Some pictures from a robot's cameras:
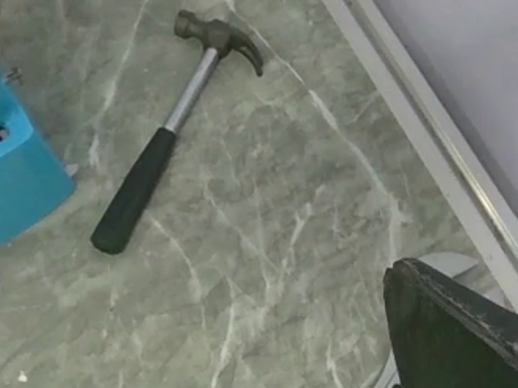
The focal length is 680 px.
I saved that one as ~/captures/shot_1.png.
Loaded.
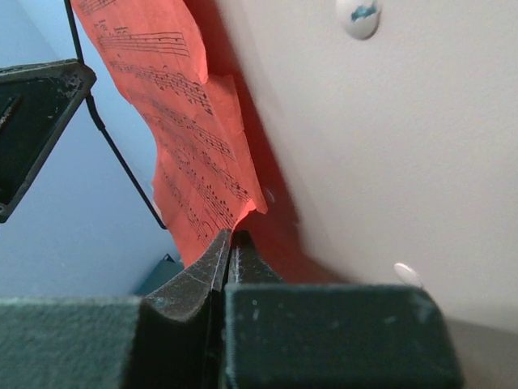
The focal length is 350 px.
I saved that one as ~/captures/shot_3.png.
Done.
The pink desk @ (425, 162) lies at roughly 6.4 centimeters from the camera.
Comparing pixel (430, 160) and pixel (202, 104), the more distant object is pixel (202, 104).
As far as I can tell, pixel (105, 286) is 71.9 centimeters from the camera.
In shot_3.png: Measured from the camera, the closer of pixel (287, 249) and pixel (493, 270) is pixel (493, 270).
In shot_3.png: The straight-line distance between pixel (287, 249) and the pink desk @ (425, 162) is 9.9 centimeters.
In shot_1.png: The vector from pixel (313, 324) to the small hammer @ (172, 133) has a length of 13.7 centimeters.
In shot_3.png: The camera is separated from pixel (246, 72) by 9.6 centimeters.
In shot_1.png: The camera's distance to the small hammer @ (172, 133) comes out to 40.1 centimeters.
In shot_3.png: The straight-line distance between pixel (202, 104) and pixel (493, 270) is 9.4 centimeters.
